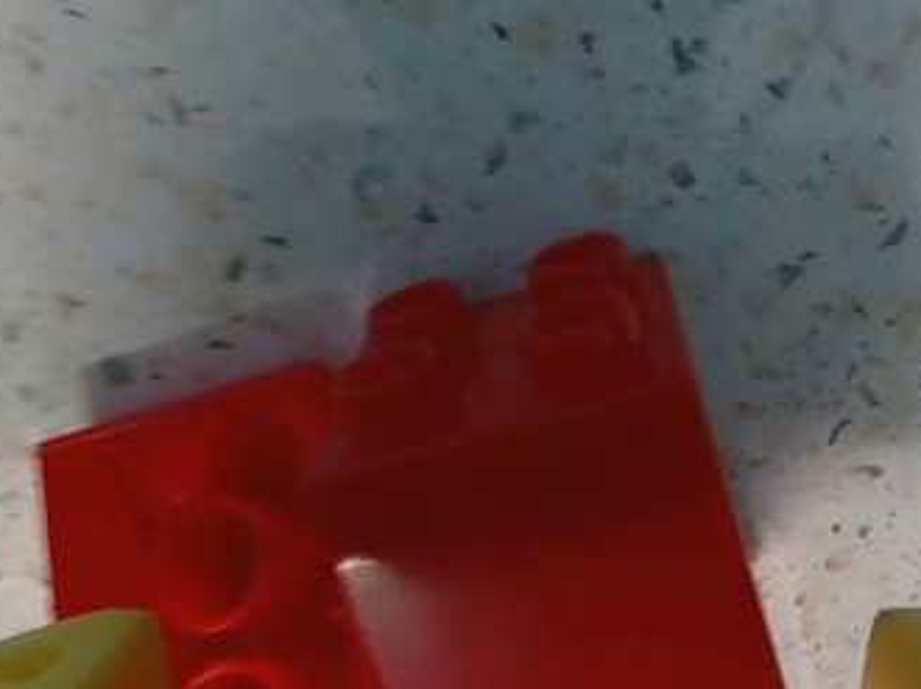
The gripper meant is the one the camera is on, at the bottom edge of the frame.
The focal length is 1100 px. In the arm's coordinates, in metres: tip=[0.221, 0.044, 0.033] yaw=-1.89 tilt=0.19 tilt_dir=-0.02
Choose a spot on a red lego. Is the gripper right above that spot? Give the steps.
Red lego: pixel (439, 595)
Where the gripper would land: (514, 662)
Offset right in the image ≈ -0.006 m
Offset up in the image ≈ 0.011 m
Image right, in the arm's axes = (cos(yaw), sin(yaw)) = (cos(-1.89), sin(-1.89)) = (-0.314, -0.949)
Image up, in the arm's axes = (-sin(yaw), cos(yaw)) = (0.949, -0.314)
Move = offset right × image right + offset up × image up = -0.006 × (-0.314, -0.949) + 0.011 × (0.949, -0.314) = (0.012, 0.002) m
Target = tip + move = (0.221, 0.044) + (0.012, 0.002) = (0.233, 0.046) m
Distance to move = √(0.012² + 0.002²) = 0.012 m
Lined up (within 0.02 m)? 0.012 < 0.02, so yes
